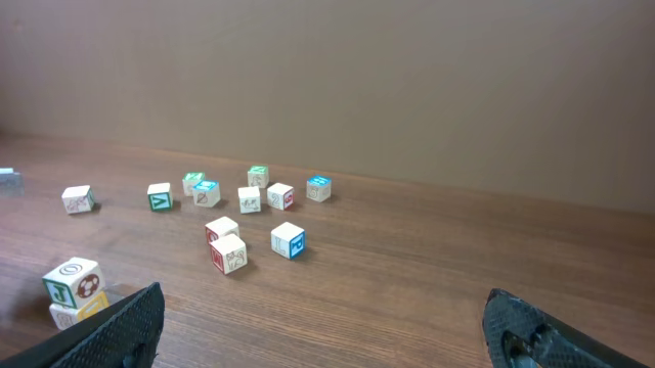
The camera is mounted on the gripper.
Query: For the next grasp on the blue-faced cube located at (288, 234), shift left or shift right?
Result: Going by the photo, left.
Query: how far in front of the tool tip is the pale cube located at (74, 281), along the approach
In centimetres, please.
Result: About 14.4 cm, forward only.
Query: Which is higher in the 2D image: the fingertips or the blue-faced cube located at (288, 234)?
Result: The blue-faced cube located at (288, 234) is higher in the 2D image.
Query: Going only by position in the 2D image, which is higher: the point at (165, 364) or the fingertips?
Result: The fingertips are higher in the 2D image.
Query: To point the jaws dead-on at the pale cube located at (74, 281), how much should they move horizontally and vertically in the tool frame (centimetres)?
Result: The in-plane displacement from the gripper axis to the pale cube located at (74, 281) amounts to 21.2 cm to the left and 12.0 cm down.
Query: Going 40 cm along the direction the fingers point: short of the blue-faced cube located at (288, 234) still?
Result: no
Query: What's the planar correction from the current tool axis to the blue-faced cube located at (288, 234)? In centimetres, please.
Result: Move the gripper 4.5 cm to the left and 15.1 cm down.
